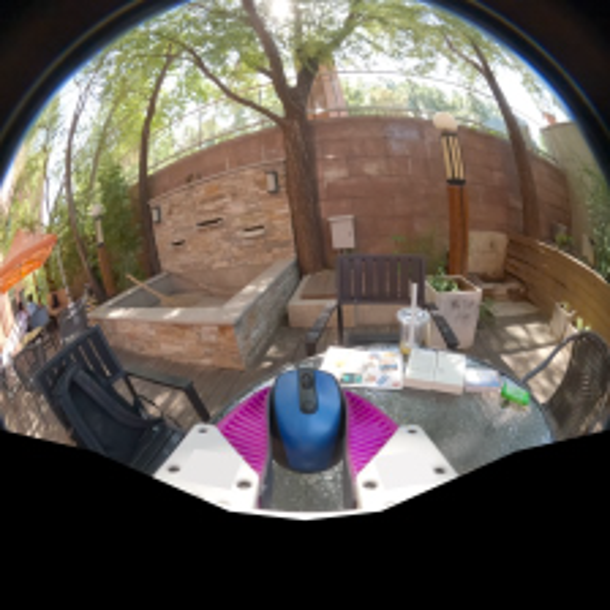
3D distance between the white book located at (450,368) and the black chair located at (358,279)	31.7 inches
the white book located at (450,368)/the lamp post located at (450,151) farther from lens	The lamp post
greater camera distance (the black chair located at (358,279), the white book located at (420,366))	The black chair
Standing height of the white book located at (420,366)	1.2 inches
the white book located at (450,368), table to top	1.1 inches
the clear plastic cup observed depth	22.2 inches
